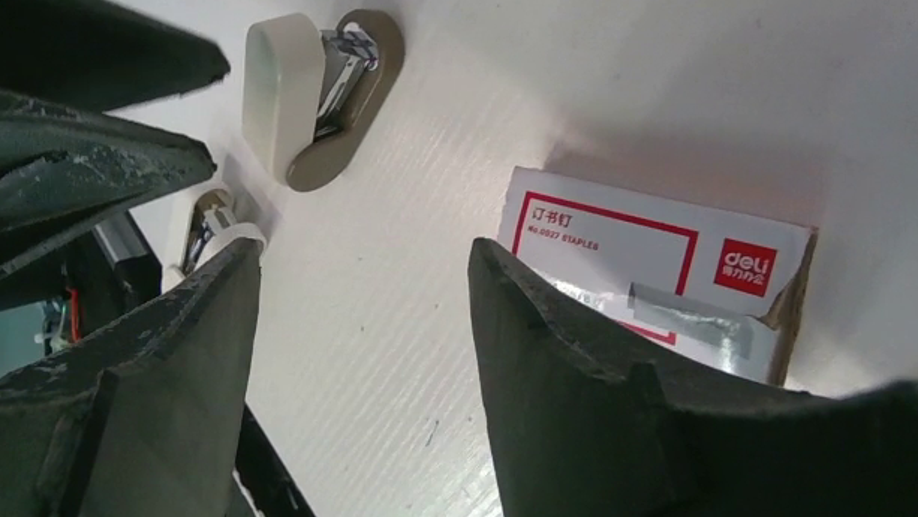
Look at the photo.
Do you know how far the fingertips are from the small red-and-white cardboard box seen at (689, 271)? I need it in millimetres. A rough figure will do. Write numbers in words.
seventy-one millimetres

